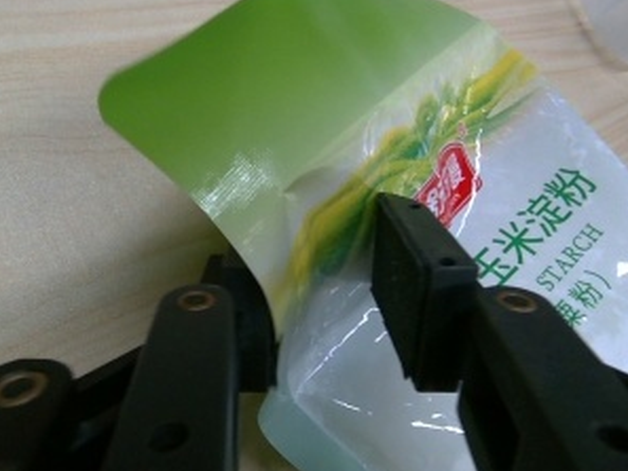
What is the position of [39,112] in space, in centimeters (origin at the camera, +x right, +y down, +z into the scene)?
(-6.7, -3.0, 10.7)

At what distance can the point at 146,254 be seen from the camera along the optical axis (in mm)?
109

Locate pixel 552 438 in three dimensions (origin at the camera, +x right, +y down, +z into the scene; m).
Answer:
(0.026, 0.023, 0.052)

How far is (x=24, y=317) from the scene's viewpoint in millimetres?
95

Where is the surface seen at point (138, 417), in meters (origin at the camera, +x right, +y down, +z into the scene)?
(-0.020, 0.021, 0.052)

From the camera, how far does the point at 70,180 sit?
0.349ft

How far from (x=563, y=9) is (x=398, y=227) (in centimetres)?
19.8

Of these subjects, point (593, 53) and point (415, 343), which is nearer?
point (415, 343)

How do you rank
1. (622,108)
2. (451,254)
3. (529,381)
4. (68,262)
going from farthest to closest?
(622,108) → (68,262) → (451,254) → (529,381)

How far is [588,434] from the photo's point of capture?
0.051m

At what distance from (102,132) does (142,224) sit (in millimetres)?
26

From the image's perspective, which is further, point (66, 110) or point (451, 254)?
point (66, 110)

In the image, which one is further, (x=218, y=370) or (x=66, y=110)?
(x=66, y=110)

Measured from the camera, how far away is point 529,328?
0.226 ft

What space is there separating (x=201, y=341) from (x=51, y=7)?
0.105 metres

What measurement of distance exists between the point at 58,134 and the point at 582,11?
0.237m

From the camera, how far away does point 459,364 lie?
0.081 m

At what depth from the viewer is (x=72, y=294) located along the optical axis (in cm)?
10.0

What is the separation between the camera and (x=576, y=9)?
0.223 m

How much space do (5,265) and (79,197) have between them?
0.022m

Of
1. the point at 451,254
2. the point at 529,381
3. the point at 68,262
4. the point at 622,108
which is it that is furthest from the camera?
the point at 622,108

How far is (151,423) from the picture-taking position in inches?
2.02

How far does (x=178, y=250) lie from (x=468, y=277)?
0.070 m
